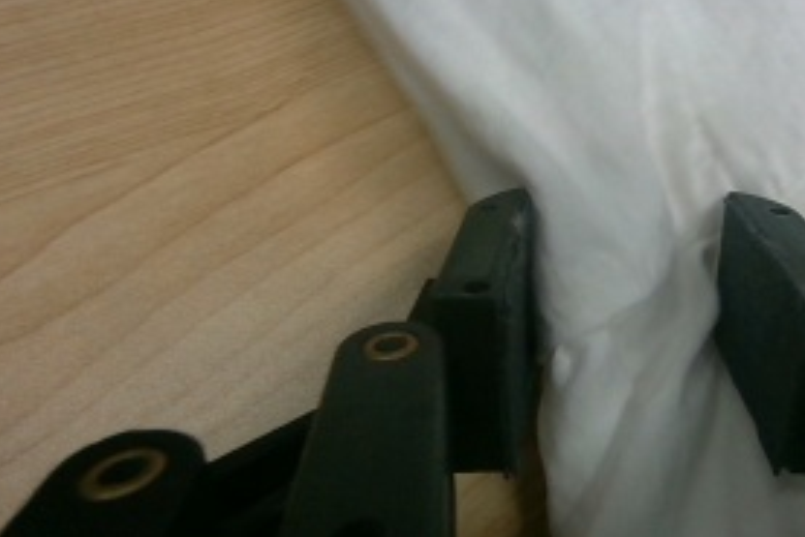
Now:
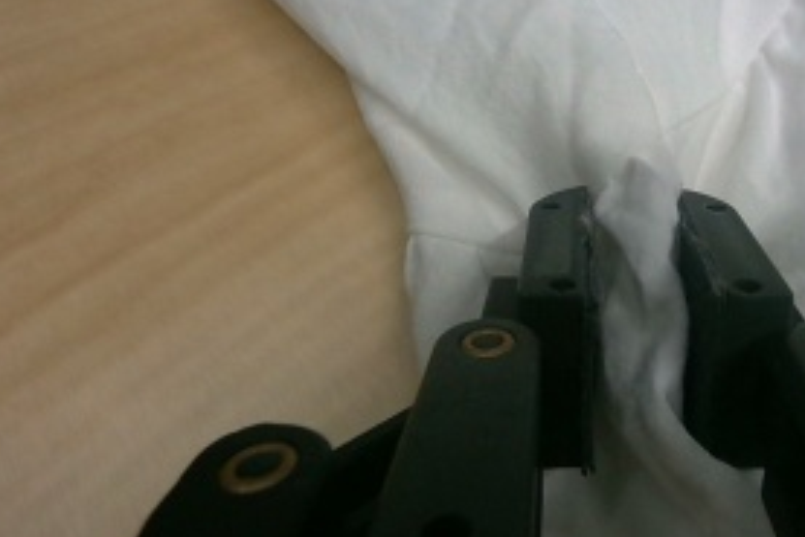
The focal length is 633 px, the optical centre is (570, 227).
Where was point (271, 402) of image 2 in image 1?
hidden
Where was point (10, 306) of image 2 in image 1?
[245, 174]
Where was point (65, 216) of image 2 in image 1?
[284, 102]
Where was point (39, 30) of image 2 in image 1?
out of view
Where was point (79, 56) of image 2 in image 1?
out of view
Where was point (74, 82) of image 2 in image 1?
out of view
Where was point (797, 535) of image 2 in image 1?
on the gripper
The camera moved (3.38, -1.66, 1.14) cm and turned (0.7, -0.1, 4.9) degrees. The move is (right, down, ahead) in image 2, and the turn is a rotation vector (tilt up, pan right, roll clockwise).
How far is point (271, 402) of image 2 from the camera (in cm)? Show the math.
In image 1: hidden, so can't triangulate
Depth by eye ≈ 10.1 cm
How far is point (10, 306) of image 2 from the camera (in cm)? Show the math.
In image 1: (245, 174)
Lens distortion: small
With the camera's turn undone = (245, 174) rotated by (-0.7, 0.1, -4.9) degrees = (244, 210)
Disparity in x = 244 - 10 = 234 px
Pixels from centre = 244 - 570 = -326 px
Depth = (focal length * move right - pixels from centre * move ahead) / disparity = (633 * 3.38 - (-326) * 1.14) / 234 = (2139.54 - (-371.64)) / 234 = 2511.18 / 234 = 10.7 cm
